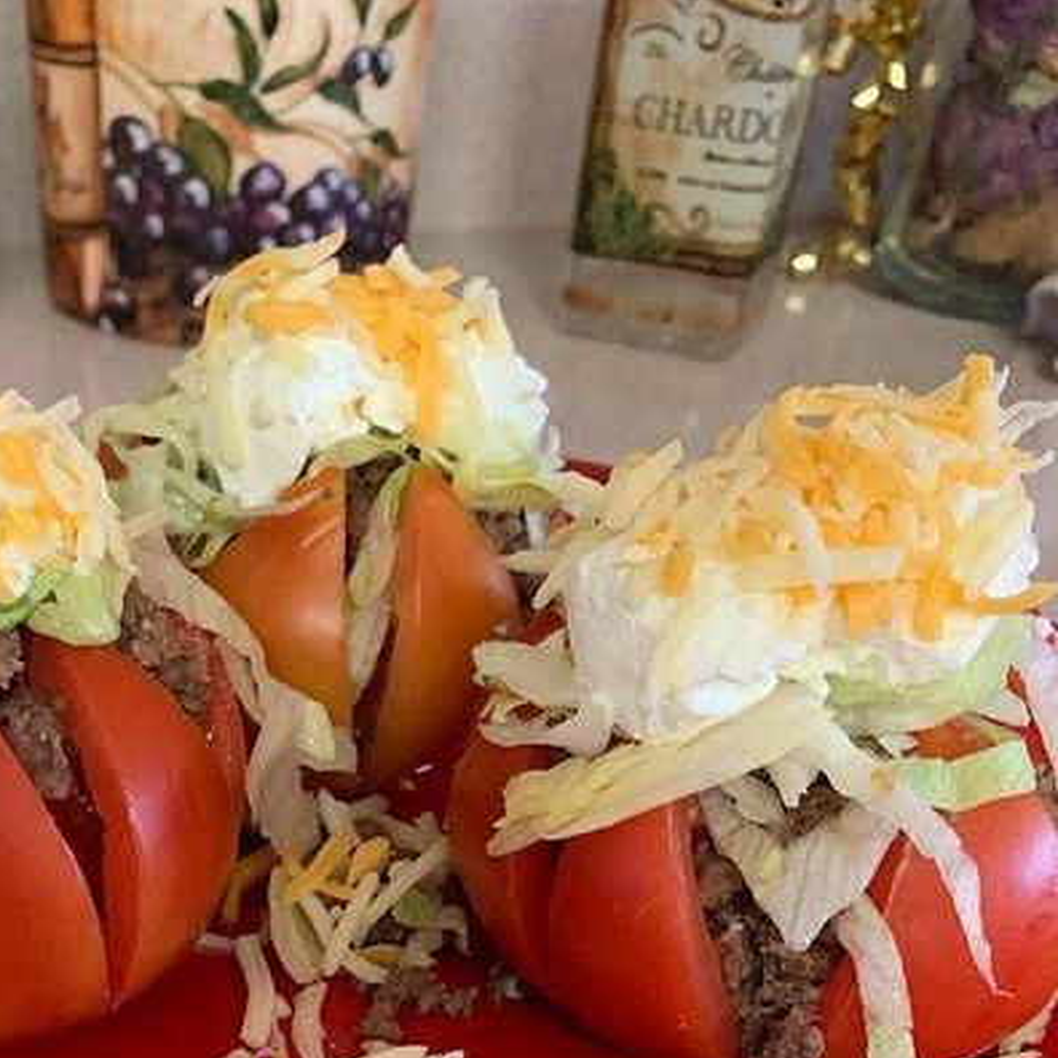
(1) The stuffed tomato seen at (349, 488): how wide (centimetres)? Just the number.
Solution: 8.4
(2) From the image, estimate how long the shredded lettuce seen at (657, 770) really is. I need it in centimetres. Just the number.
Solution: 4.9
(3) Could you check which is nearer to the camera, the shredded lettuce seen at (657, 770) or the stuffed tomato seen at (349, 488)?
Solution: shredded lettuce
